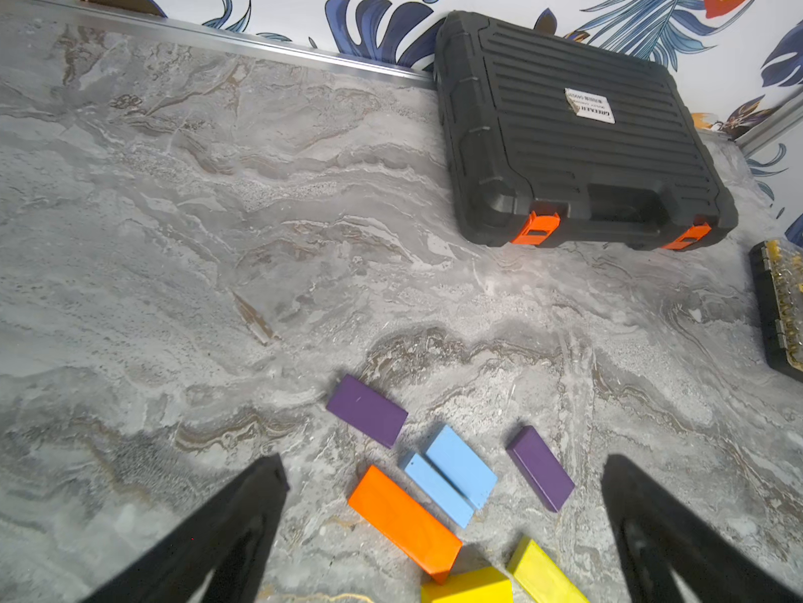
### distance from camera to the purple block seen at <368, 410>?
268 mm

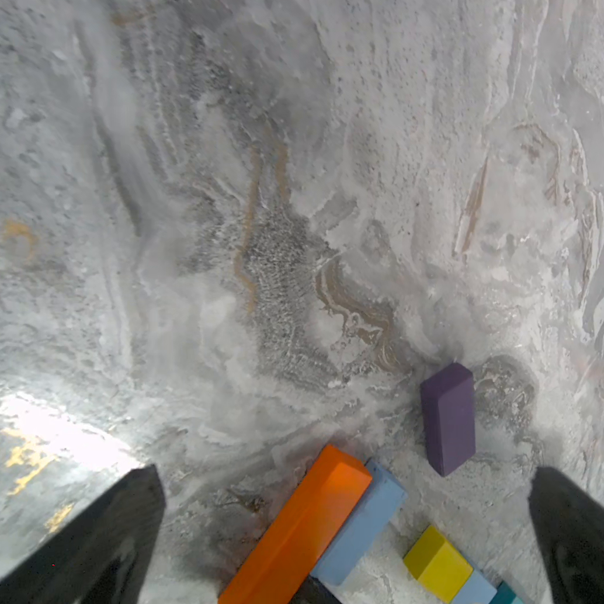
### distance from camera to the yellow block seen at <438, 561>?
262 mm

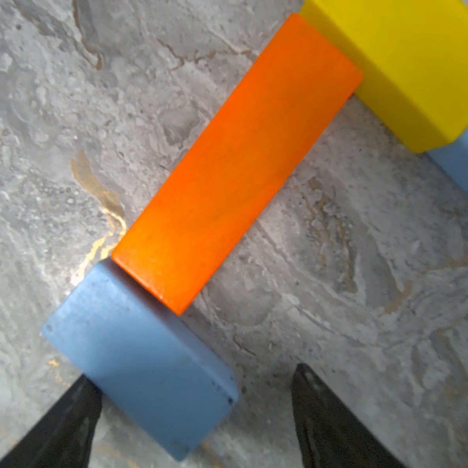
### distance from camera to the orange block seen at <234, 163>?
80 mm

